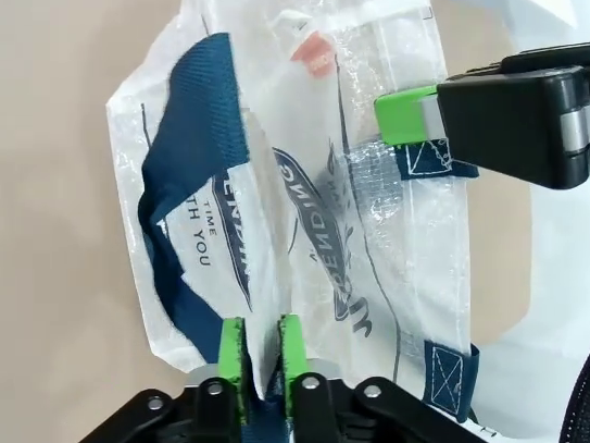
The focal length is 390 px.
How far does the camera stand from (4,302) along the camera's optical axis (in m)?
0.277

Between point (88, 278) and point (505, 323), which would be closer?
point (88, 278)

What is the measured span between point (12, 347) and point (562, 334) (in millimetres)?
1166

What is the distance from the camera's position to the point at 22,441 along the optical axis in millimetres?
278

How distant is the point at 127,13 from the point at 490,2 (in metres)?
0.845

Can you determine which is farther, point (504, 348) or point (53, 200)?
point (504, 348)

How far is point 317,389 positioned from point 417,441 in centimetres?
3.0

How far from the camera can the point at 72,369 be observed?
308mm

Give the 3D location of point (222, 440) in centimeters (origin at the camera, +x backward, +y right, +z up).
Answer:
(-7.8, -1.6, -4.9)

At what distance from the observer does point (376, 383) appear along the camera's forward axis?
10.2 centimetres

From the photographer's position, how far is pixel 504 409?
40.07 inches

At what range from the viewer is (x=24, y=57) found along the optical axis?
27.4 centimetres

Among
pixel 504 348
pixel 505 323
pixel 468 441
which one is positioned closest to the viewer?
pixel 468 441

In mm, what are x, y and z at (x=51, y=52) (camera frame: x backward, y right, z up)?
(-286, -218, 156)

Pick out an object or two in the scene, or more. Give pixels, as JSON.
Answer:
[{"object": "navy strap", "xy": [195, 168]}, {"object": "navy oval logo", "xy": [309, 233]}]

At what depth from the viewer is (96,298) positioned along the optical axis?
319 millimetres

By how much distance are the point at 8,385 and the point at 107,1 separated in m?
0.378

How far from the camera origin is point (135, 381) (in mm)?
338
